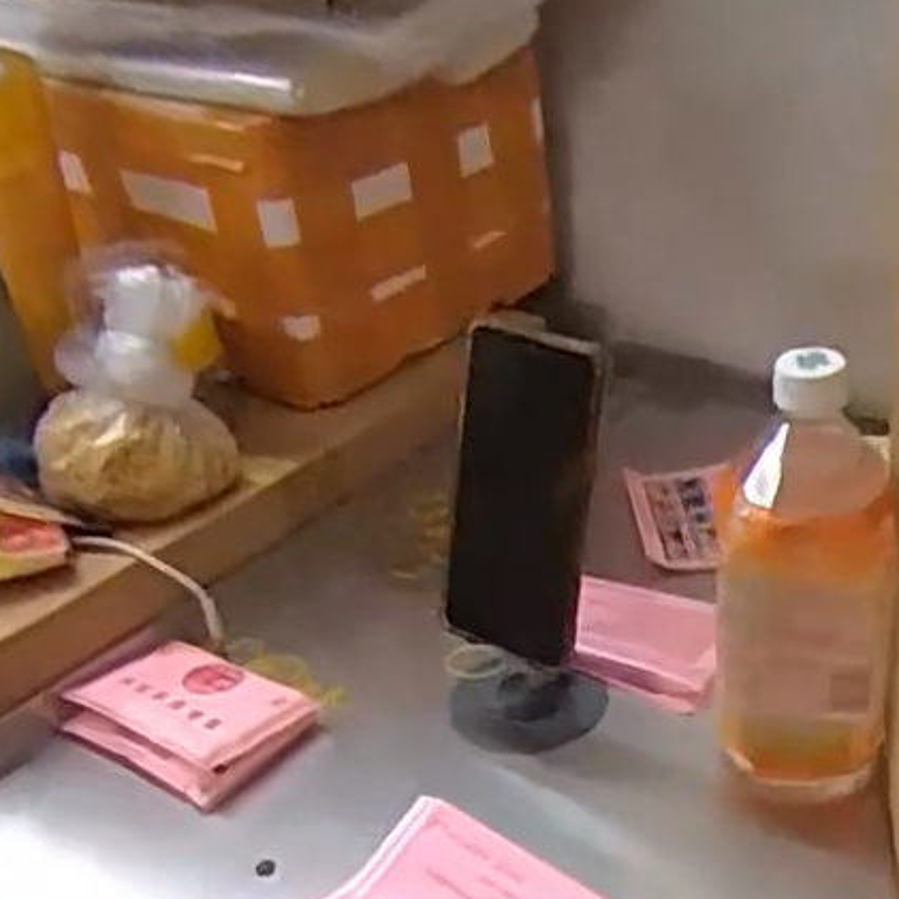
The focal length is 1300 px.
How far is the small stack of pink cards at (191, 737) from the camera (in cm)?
69.1
